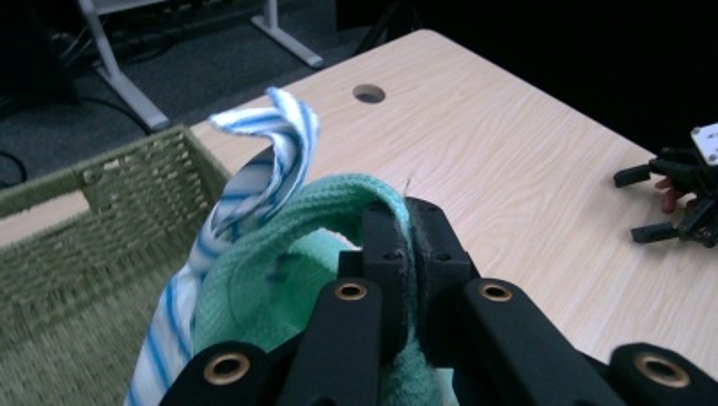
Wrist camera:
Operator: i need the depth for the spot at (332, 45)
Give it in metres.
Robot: 1.906
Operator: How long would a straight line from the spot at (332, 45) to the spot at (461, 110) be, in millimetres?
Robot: 1505
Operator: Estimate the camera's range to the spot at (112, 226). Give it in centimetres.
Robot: 33.3
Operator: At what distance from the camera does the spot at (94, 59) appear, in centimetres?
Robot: 159.6
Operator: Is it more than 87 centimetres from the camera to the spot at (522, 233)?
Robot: nope
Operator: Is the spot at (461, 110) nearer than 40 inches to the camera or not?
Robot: yep
